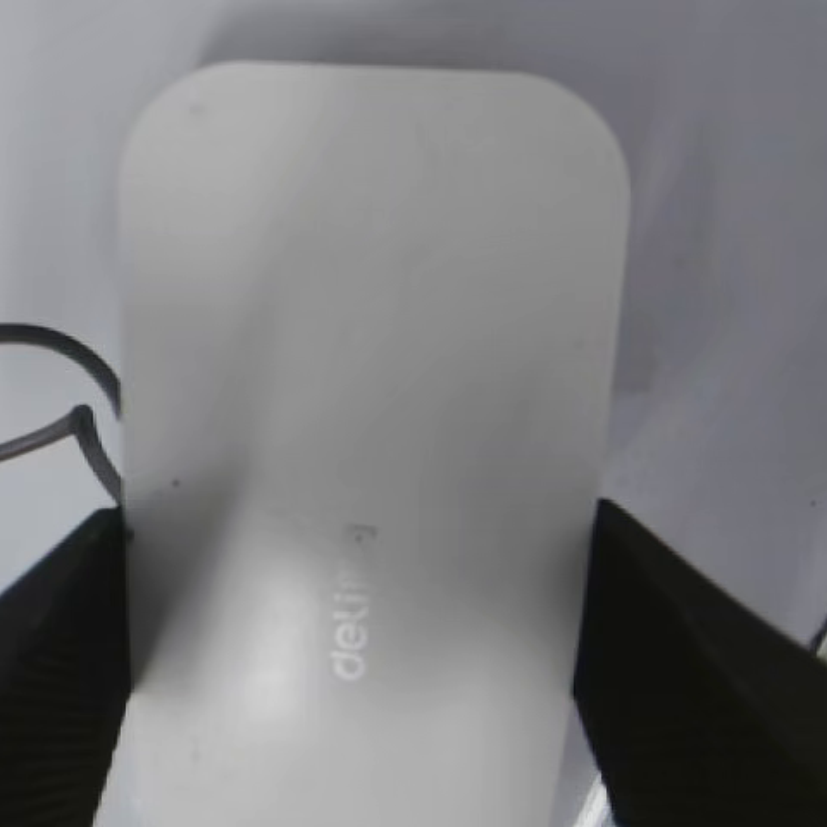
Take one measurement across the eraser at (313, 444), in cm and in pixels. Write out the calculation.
Actual size ≈ 6.2 cm
Edges: (125, 444), (602, 446)
Size in the image = √((602 − 125)² + (446 − 444)²) = 477 px
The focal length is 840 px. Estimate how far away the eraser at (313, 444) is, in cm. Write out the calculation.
Distance = focal length × actual size ÷ size in the image = 840 × 6.2 ÷ 477 = 10.9 cm
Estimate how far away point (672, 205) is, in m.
0.139
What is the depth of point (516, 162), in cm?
10.3
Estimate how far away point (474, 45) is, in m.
0.132
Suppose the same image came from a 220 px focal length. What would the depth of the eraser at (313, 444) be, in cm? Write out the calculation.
Distance = focal length × actual size ÷ size in the image = 220 × 6.2 ÷ 477 = 2.9 cm
